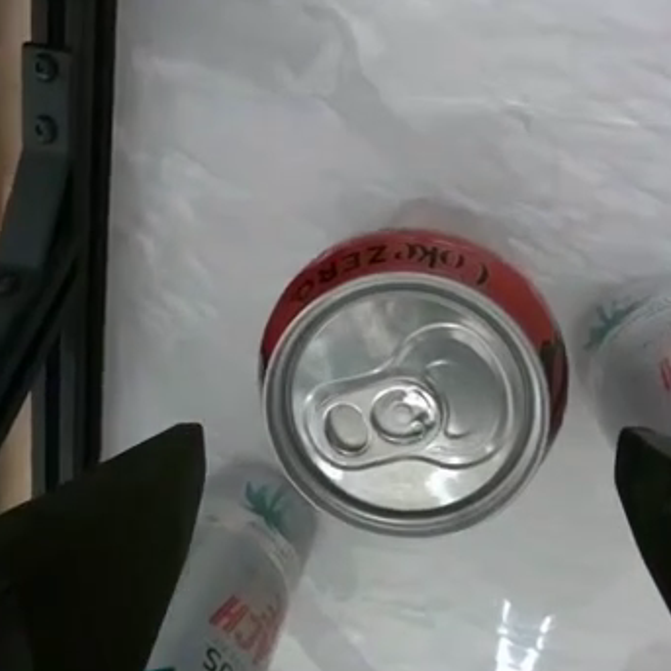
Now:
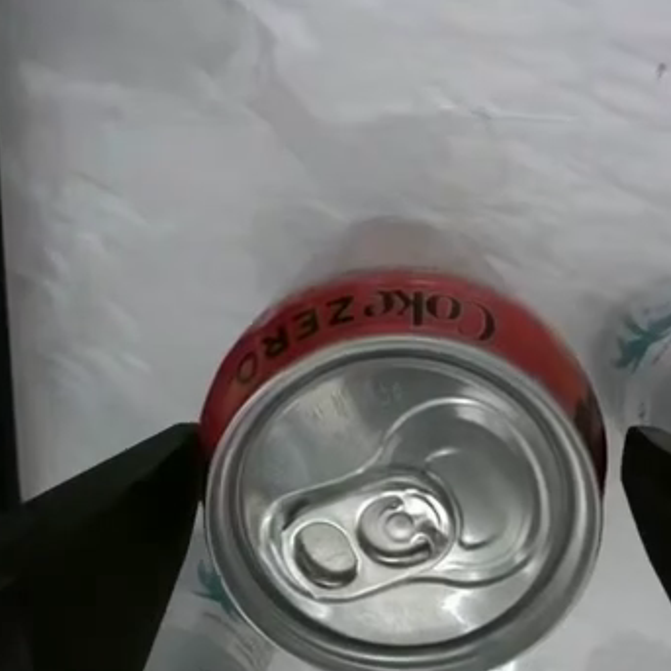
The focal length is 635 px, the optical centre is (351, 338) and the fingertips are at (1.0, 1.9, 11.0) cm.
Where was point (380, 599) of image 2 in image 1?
[382, 470]
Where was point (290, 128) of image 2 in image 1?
[359, 119]
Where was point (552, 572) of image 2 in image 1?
[514, 463]
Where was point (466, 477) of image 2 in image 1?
[454, 383]
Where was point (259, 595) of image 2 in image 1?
[295, 458]
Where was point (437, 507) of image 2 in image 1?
[430, 402]
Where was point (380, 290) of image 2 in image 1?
[407, 242]
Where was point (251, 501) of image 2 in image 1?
[293, 393]
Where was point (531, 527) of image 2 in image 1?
[499, 425]
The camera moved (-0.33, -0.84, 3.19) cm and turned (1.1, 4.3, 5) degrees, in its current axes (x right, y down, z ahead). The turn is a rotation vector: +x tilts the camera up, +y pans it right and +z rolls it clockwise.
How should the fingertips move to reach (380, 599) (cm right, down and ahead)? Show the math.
Same point in image 1: (382, 470)
Lens distortion: small
Corrected for the turn = (382, 470) rotated by (-1.1, -4.3, -5) degrees = (346, 481)
Parallax in y = 481 − 599 = -118 px
Pixels from centre = 481 − 338 = 143 px
Depth = (focal length × move down − pixels from centre × move ahead) / parallax = (635 × (-0.84) − 143 × 3.19) / (-118) = (-533.4 − 456.17) / (-118) = -989.57 / (-118) = 8.4 cm
Right of the camera = (x − centre x) × depth / focal length = (380 − 351) × 8.4 / 635 = 0.4 cm
Down from the camera = (y − centre y) × depth / focal length = (599 − 338) × 8.4 / 635 = 3.5 cm
From the fingertips = (right, down, depth) − fingertips = (0.4, 3.5, 8.4) − (1.0, 1.9, 11.0) = (-0.6, 1.6, -2.6) cm
Between the fingers? maybe
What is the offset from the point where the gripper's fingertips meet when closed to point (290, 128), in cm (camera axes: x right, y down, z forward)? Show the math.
Same point in image 1: (359, 119)
Lens distortion: small
Corrected for the turn = (359, 119) rotated by (-1.1, -4.3, -5) degrees = (293, 134)
Parallax in y = 134 − 128 = 6 px, too small to triangulate
Estimated depth ≈ 19.2 cm
Right of the camera = (x − centre x) × depth / focal length = (290 − 351) × 19.2 / 635 = -1.8 cm
Down from the camera = (y − centre y) × depth / focal length = (128 − 338) × 19.2 / 635 = -6.3 cm
From the fingertips = (right, down, depth) − fingertips = (-1.8, -6.3, 19.2) − (1.0, 1.9, 11.0) = (-2.8, -8.2, 8.2) cm
Between the fingers? no
